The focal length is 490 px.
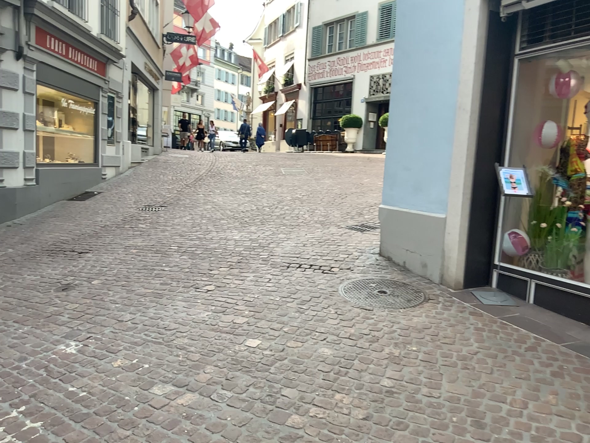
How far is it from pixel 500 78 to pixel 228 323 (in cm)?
304

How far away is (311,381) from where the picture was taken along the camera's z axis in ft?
8.81

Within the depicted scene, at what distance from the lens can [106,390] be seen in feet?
8.61

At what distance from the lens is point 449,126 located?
4.41 m

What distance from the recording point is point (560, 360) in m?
2.98

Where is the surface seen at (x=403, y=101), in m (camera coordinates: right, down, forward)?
(1.12, -1.19, 4.83)

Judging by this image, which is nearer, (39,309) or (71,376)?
(71,376)

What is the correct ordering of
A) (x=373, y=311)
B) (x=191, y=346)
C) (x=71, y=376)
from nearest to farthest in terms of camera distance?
1. (x=71, y=376)
2. (x=191, y=346)
3. (x=373, y=311)

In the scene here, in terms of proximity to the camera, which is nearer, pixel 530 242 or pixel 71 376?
pixel 71 376

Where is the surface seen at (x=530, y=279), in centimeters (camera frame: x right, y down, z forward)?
(199, 48, 404)

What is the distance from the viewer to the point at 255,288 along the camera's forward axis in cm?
421

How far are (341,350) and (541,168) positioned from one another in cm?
277

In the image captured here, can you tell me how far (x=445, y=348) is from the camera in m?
3.11

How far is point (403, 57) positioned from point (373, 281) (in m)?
2.23

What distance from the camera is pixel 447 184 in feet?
14.5

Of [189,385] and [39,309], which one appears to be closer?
[189,385]

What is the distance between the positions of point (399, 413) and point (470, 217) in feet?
7.95

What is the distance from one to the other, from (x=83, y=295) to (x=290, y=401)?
8.06 feet

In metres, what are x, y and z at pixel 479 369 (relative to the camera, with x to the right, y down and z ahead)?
(1.10, 0.86, 2.84)

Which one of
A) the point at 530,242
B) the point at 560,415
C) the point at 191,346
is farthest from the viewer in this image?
the point at 530,242

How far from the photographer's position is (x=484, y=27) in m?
4.16

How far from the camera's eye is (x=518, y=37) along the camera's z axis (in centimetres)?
407

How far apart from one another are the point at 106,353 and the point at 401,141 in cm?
328
